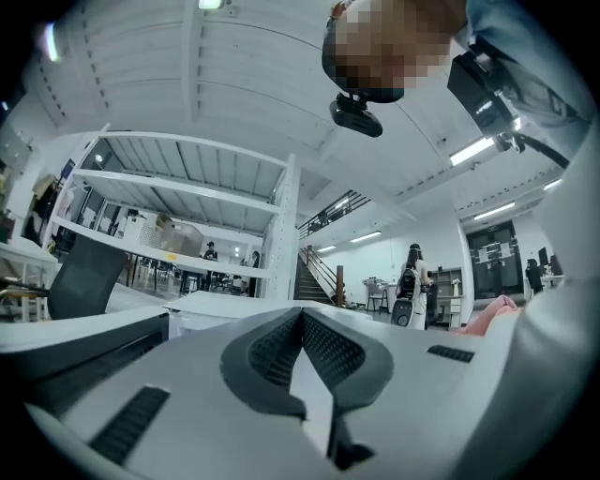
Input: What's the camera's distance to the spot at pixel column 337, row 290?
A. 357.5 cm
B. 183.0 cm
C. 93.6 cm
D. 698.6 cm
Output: A
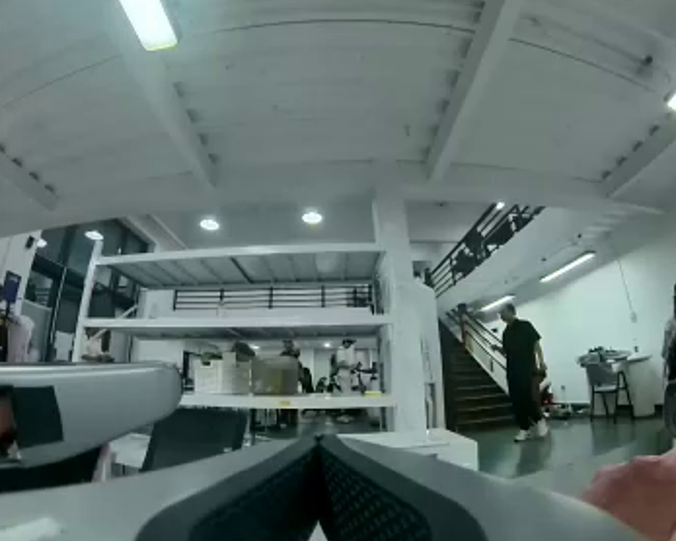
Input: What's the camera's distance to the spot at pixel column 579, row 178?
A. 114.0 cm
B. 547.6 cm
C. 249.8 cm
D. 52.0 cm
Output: C
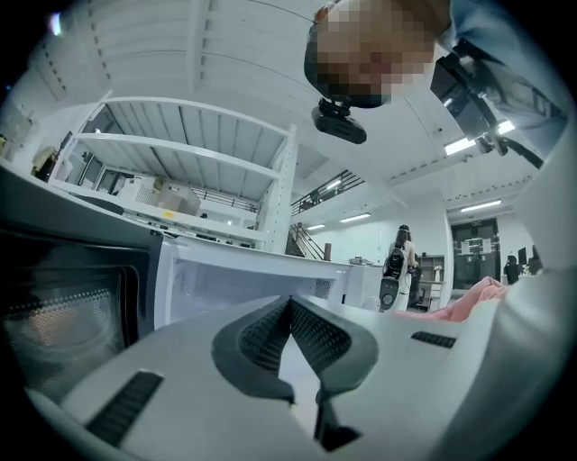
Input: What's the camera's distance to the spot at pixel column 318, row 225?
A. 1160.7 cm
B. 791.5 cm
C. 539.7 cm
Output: C
